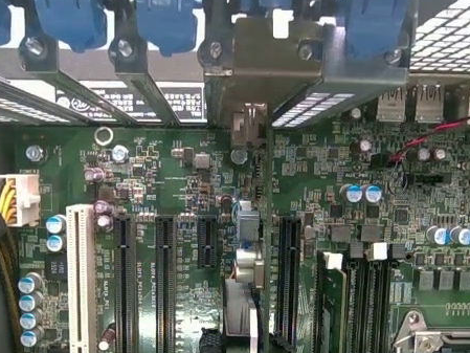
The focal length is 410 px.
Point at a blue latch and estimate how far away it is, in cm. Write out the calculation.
Location: (165, 7)
Edge pixels: (136, 13), (193, 10)
Size in the image = √((193 - 136)² + (13 - 10)²) = 57 px
True size ≈ 1.1 cm
Depth = focal length · true size / size in the image = 410 · 1.1 / 57 = 7.9 cm
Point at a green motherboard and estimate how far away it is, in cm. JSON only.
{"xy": [170, 170], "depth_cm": 20.4}
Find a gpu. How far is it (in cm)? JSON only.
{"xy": [242, 315], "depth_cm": 14.1}
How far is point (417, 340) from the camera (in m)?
0.21
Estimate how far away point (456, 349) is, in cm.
21.6
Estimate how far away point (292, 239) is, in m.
0.21
